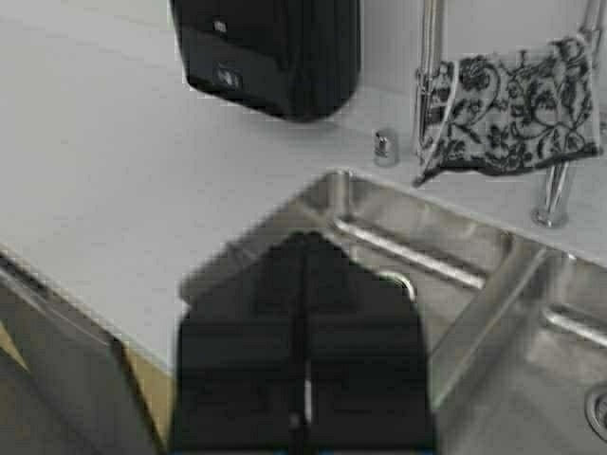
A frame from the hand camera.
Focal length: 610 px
- the surface at (65, 433) z distance from camera: 148.0cm
- the surface at (52, 314) distance from lens: 93.8cm
- closer to viewer the surface at (353, 194) vs the surface at (111, 253): The surface at (111, 253)
